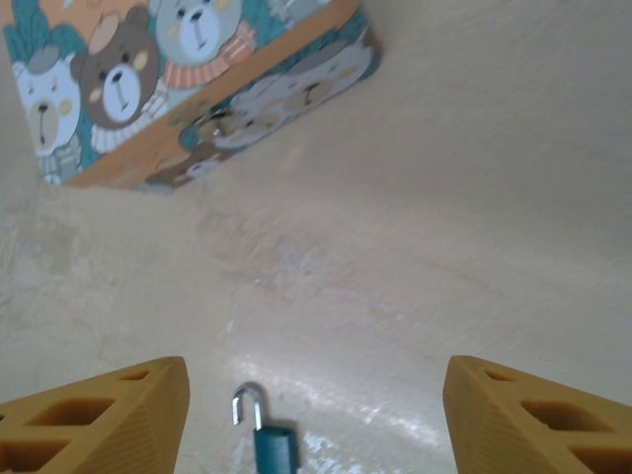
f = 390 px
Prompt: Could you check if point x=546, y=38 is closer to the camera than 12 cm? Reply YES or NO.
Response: NO

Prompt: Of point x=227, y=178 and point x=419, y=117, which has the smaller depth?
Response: point x=419, y=117

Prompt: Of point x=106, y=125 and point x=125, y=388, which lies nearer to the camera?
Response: point x=125, y=388

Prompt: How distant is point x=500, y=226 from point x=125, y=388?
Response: 16.7 cm

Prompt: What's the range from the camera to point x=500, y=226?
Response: 18.2 cm

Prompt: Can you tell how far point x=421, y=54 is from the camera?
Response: 19.6 cm

